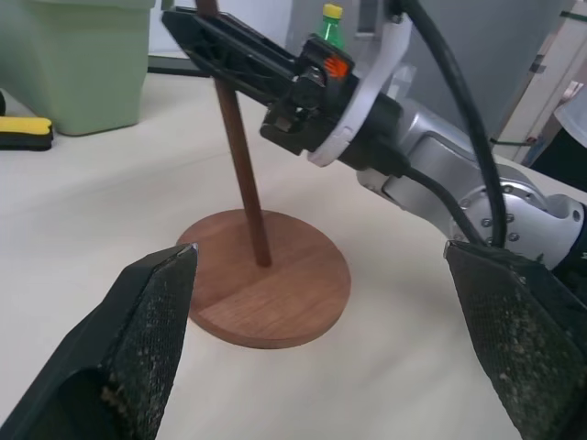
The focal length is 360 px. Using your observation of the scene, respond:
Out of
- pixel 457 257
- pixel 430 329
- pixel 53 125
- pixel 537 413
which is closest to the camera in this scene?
pixel 537 413

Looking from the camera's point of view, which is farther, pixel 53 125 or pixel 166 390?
pixel 53 125

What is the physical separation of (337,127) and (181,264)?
120 millimetres

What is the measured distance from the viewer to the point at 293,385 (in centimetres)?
22.1

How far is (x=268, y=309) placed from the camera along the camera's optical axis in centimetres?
25.3

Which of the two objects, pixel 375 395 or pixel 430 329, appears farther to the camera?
pixel 430 329

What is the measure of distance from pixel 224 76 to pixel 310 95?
0.043 m

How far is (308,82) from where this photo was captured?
0.174 metres

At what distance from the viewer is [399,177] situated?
201 mm

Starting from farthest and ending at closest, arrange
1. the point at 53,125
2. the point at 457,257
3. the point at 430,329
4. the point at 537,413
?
the point at 53,125
the point at 430,329
the point at 457,257
the point at 537,413

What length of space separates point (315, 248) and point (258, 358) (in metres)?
0.112

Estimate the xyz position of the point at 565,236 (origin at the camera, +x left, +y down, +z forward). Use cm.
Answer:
(-15.5, 0.7, 20.8)

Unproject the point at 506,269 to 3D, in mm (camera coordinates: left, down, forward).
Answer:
(-44, 10, 75)

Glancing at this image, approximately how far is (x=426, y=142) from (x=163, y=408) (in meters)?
0.186

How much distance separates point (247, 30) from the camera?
0.591ft

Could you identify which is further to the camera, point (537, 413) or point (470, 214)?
point (470, 214)

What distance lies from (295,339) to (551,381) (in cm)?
19.1

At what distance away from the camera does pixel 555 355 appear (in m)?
0.061

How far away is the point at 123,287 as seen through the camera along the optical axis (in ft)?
0.229

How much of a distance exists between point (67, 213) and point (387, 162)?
263 millimetres

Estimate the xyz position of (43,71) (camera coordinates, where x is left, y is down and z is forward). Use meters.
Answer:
(0.244, -0.146, 0.342)

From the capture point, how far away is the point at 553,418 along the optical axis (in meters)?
0.063

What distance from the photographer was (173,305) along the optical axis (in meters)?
0.082
